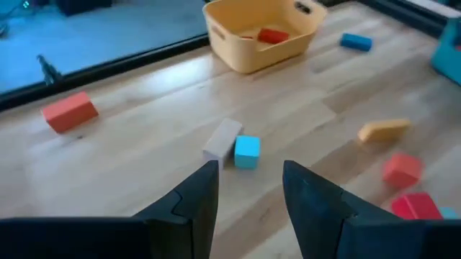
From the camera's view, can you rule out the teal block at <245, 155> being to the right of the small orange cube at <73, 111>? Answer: No
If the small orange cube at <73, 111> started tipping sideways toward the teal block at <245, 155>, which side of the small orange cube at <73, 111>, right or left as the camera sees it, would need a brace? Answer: Right
